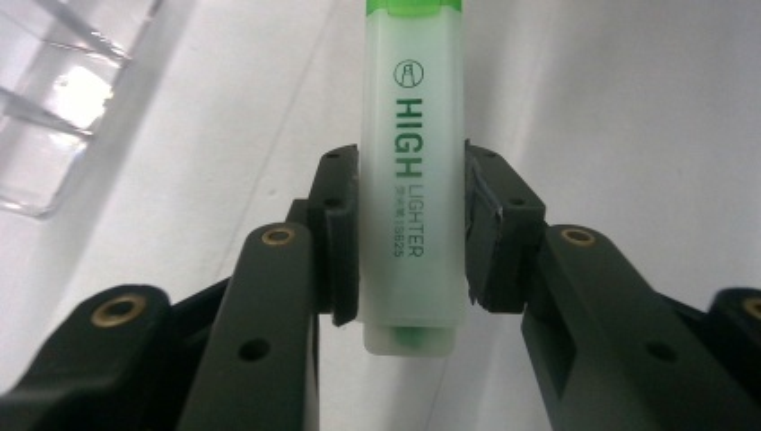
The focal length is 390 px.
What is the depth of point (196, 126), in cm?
17.2
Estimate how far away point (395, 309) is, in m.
0.08
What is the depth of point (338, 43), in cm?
17.1
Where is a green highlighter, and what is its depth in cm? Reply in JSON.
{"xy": [413, 135], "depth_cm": 8.2}
